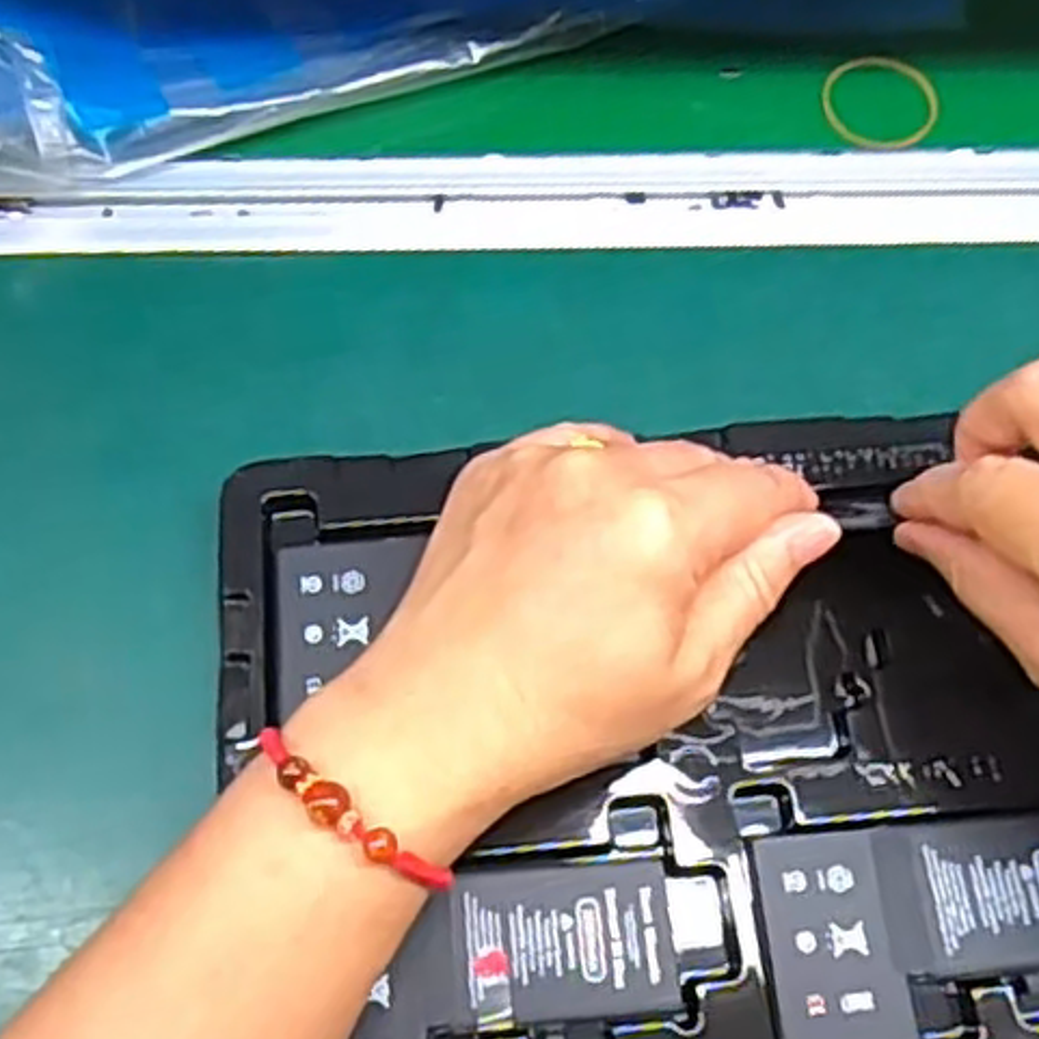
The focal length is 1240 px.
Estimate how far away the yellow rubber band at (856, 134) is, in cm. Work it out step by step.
Opposite edges: (819, 104), (942, 104)
Actual size ≈ 4.8 cm
Size in the image = 942 - 819 = 123 px
Distance = focal length · actual size / size in the image = 1240 · 4.8 / 123 = 48.4 cm
